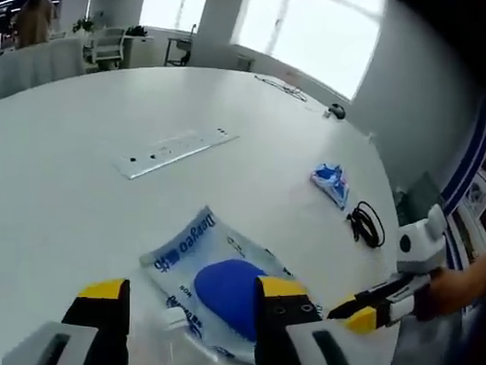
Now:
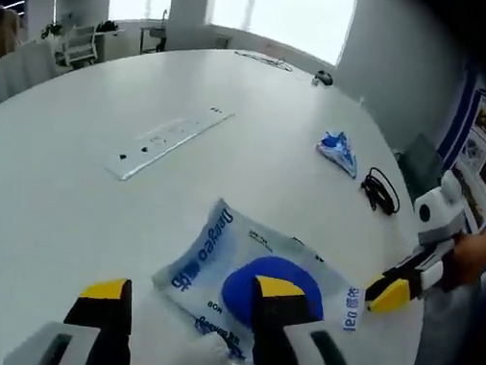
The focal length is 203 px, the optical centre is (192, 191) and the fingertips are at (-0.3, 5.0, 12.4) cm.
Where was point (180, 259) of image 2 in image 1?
[163, 246]
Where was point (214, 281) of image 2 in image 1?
[189, 271]
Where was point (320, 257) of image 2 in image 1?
[288, 271]
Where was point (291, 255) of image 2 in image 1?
[261, 263]
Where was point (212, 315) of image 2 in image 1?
[182, 297]
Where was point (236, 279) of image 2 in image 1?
[209, 273]
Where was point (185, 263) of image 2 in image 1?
[167, 251]
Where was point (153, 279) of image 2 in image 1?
[139, 259]
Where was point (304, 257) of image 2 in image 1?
[273, 268]
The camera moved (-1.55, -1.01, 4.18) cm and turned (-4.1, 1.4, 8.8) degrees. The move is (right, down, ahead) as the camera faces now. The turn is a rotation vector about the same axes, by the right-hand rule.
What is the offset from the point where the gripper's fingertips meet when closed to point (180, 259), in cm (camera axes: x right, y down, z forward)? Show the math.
In image 1: (163, 246)
Lens distortion: small
Corrected for the turn = (163, 246) rotated by (4.1, -1.4, -8.8) degrees = (166, 235)
Parallax in y = 235 - 259 = -24 px
Pixels from centre = 235 - 191 = 44 px
Depth = (focal length · move down - pixels from centre · move ahead) / parallax = (203 · (-1.01) - 44 · 4.18) / (-24) = (-205.03 - 183.92) / (-24) = -388.95 / (-24) = 16.2 cm
Right of the camera ≈ -1.0 cm
Down from the camera ≈ 5.7 cm
From the fingertips = (right, down, depth) - fingertips = (-1.0, 5.7, 16.2) - (-0.3, 5.0, 12.4) = (-0.7, 0.7, 3.8) cm
Between the fingers? no
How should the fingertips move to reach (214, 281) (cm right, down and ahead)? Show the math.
In image 1: (189, 271)
Lens distortion: too large to triangulate
Estimated depth ≈ 16.1 cm
Right of the camera ≈ 1.9 cm
Down from the camera ≈ 7.8 cm
From the fingertips = (right, down, depth) - fingertips = (1.9, 7.8, 16.1) - (-0.3, 5.0, 12.4) = (2.2, 2.8, 3.7) cm
Between the fingers? no
